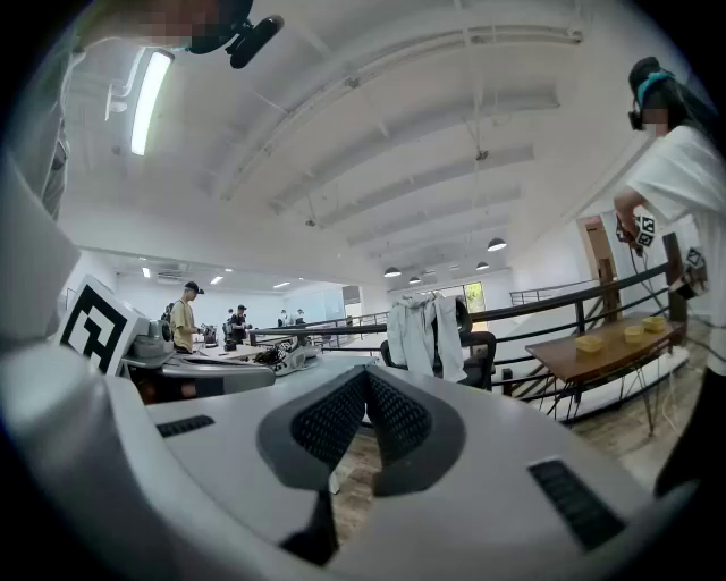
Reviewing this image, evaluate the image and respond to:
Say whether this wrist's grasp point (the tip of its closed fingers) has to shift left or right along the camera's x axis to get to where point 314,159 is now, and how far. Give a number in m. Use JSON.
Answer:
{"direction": "left", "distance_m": 0.871}

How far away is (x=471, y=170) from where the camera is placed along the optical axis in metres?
2.933

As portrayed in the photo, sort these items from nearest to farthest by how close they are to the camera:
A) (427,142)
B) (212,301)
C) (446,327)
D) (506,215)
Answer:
1. (446,327)
2. (427,142)
3. (506,215)
4. (212,301)

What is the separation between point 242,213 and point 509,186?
21.909ft

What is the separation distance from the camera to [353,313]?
21.111ft

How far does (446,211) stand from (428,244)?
5.560 feet

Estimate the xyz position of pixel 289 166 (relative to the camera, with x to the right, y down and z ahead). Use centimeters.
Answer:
(-133.2, -207.7, 252.8)

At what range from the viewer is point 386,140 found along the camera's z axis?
90.08 inches

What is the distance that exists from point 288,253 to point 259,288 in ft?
8.773

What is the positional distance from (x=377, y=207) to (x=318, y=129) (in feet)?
8.531

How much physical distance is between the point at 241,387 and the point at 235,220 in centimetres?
458.4

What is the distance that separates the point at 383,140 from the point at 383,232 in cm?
328.0

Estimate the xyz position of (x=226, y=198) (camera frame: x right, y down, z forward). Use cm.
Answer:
(-267.9, -165.6, 255.4)

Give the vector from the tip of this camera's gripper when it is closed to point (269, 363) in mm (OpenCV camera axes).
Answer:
(-773, 596, 1105)

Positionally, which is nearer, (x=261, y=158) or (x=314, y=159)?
(x=261, y=158)

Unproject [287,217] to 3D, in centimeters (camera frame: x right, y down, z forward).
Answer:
(-197.6, -169.4, 396.9)

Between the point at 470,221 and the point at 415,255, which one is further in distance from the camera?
the point at 415,255

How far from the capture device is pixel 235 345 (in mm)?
2251

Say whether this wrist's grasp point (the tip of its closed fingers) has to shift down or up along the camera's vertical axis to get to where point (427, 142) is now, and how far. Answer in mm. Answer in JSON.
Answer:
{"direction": "up", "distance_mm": 2554}

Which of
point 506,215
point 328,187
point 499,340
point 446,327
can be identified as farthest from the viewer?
point 506,215

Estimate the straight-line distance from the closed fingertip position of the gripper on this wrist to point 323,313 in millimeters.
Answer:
6464

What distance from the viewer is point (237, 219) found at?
130.44 inches

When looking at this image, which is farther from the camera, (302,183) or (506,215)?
(506,215)

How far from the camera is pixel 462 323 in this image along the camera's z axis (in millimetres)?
670

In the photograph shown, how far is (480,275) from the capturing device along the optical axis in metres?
6.487

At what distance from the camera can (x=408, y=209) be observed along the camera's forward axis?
4583 millimetres

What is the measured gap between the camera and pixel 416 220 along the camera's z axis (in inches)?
195.84
